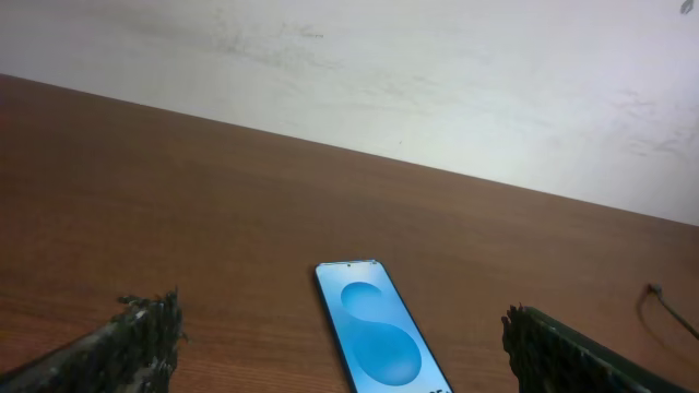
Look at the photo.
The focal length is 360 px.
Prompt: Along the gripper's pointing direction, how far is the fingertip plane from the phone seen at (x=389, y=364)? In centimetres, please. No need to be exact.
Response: 12 centimetres.

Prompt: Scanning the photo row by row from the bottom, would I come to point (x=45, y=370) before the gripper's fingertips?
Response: Yes.

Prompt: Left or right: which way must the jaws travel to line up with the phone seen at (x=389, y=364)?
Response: Right.

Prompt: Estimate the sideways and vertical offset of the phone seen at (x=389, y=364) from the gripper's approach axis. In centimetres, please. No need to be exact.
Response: 3 centimetres to the right, then 17 centimetres down.

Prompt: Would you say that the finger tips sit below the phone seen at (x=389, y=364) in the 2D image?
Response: No.

